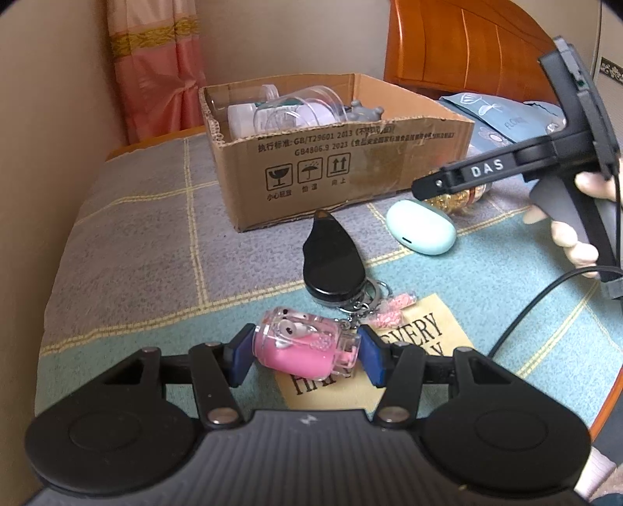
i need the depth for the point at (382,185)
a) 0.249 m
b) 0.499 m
a

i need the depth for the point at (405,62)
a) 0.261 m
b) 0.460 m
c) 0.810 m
c

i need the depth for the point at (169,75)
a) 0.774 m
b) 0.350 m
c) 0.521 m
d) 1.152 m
c

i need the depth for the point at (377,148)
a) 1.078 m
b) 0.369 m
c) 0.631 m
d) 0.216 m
d

